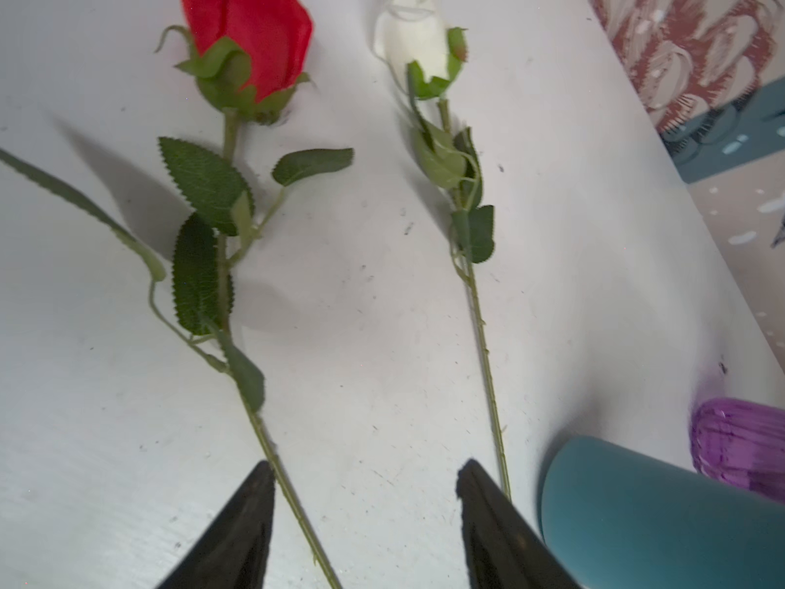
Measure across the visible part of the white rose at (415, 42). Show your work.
Real span ~ 4.5 cm
Edge pixels: (373, 49), (446, 38)
Apparent span = sqrt((446 - 373)**2 + (49 - 38)**2) = 74 px
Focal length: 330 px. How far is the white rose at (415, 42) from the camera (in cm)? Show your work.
Depth = focal length * real span / apparent span = 330 * 4.5 / 74 = 20.1 cm
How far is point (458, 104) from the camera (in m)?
0.254
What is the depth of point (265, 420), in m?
0.171
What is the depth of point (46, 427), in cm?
13.2
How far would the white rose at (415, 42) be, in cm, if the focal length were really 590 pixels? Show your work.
Depth = focal length * real span / apparent span = 590 * 4.5 / 74 = 35.9 cm
